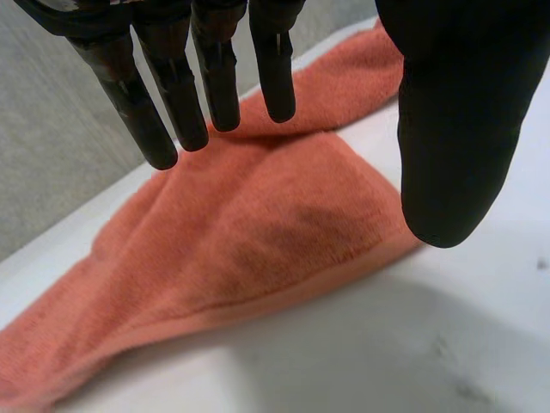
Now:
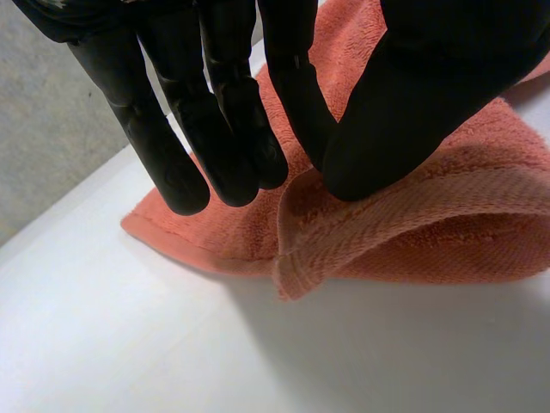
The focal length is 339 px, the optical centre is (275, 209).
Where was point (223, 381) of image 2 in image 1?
out of view
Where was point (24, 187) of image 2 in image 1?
out of view
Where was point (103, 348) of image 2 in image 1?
out of view
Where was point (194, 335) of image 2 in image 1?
out of view
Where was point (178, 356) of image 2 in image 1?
out of view
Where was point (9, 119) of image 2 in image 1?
out of view
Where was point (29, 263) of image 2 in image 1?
out of view
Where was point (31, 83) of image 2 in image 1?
out of view
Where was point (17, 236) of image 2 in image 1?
out of view
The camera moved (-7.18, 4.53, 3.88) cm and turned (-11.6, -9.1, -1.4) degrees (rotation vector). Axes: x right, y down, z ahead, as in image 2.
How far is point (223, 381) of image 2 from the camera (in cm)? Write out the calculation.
Match in image 1: out of view, so can't triangulate
Depth ≈ 13.1 cm
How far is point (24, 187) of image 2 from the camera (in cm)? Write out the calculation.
Match in image 1: out of view, so can't triangulate
Depth ≈ 57.2 cm
